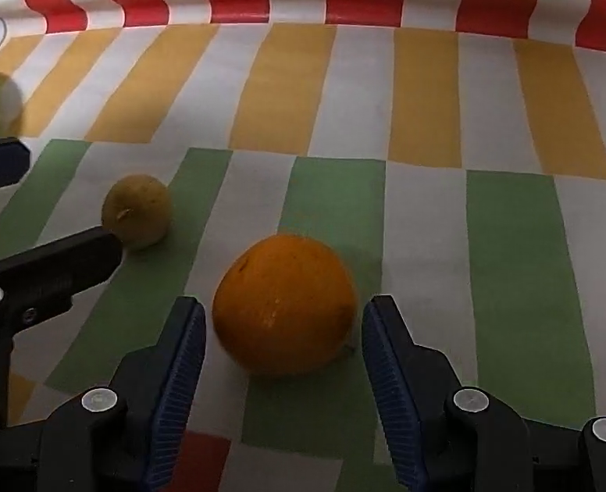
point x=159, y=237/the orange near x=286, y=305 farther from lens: point x=159, y=237
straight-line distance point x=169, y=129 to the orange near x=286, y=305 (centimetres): 12.7
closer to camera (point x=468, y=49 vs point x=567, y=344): point x=567, y=344
